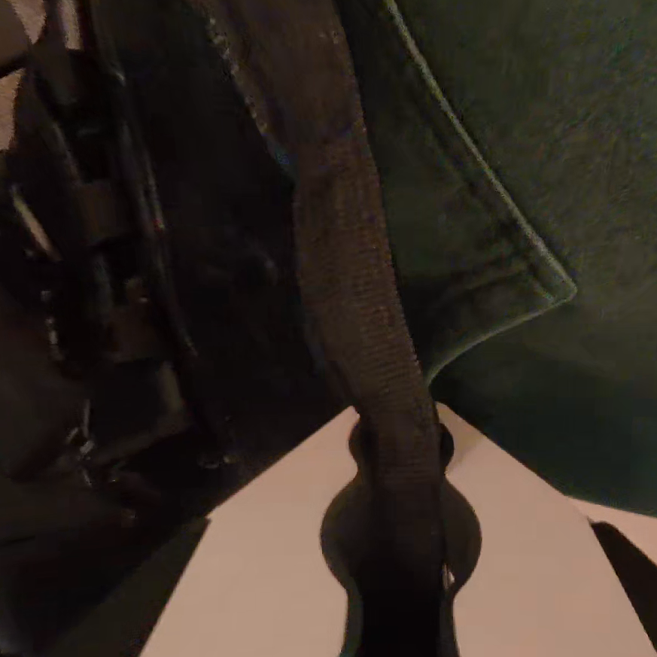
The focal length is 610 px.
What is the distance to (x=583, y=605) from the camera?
0.071 metres

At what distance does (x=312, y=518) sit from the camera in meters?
0.093

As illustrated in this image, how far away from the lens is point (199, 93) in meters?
0.211

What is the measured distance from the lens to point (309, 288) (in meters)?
0.123

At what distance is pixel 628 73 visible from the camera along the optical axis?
0.126m

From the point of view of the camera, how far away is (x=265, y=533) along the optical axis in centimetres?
9.0

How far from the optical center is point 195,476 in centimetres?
51.2

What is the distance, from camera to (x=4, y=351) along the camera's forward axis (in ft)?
2.268
